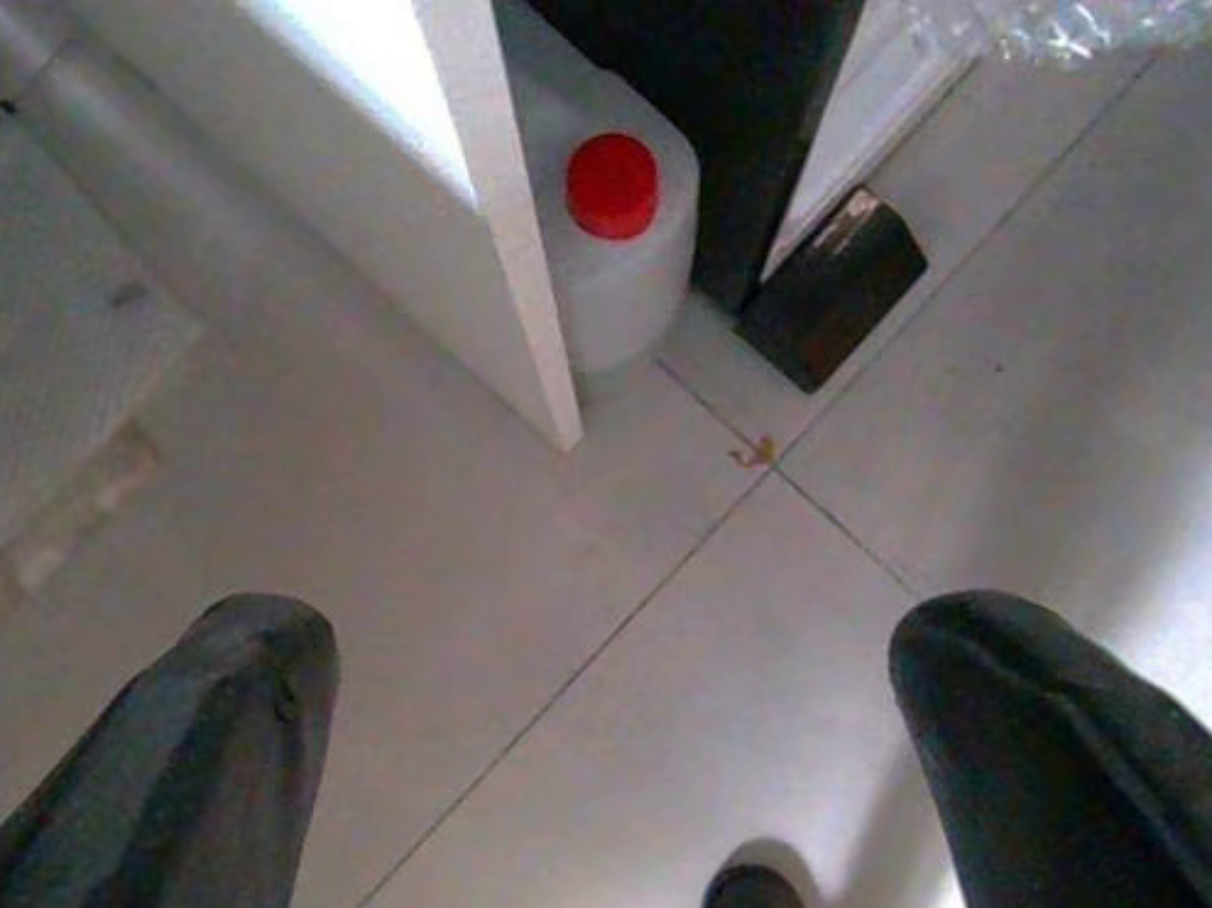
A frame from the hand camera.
How wide does the hand have to open to take the red cap at (610, 177)?
Answer:
~42 millimetres
Give the depth of the red cap at (610, 177) relative to the camera.
Answer:
~457 millimetres
